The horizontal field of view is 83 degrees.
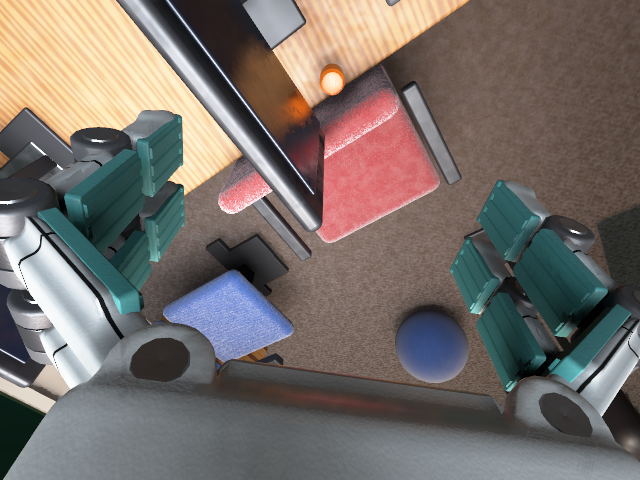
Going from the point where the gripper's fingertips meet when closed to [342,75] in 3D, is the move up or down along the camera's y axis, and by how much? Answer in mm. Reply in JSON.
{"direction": "up", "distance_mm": 367}

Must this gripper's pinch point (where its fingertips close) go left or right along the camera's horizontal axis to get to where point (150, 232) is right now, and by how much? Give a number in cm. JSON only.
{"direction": "left", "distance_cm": 6.4}

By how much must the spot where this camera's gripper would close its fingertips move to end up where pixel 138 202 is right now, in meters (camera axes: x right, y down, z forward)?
(-0.059, 0.005, -0.043)

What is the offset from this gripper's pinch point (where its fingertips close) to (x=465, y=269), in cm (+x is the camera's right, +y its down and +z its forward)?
(5.6, 2.8, 0.4)

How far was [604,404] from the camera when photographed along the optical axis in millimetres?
67

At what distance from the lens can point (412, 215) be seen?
2.030m

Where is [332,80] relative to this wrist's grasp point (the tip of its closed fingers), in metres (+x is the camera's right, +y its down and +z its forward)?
(0.024, -0.354, 0.686)

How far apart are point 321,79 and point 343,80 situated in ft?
0.169

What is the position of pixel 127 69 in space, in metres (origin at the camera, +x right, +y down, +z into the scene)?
(-0.488, -0.432, 0.911)

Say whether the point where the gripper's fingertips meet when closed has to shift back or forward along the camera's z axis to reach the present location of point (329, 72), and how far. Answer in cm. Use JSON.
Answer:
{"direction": "forward", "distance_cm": 67.5}

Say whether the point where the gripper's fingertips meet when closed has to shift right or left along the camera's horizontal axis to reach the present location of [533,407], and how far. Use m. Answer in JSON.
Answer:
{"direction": "right", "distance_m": 0.028}

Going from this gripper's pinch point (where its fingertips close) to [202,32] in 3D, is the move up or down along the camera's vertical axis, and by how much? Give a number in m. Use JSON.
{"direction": "up", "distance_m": 0.224}

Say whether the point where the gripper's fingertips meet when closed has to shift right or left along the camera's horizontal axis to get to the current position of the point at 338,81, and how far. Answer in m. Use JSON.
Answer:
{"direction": "right", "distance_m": 0.038}

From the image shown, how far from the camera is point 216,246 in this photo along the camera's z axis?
2.074m

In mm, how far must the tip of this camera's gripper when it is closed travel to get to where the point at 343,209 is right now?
1274

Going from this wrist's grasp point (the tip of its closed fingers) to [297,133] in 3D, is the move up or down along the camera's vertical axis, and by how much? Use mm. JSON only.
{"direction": "up", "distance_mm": 153}

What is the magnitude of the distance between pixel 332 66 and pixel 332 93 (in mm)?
63

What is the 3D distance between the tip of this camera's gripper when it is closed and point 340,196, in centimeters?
124.5

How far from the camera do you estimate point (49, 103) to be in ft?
3.163
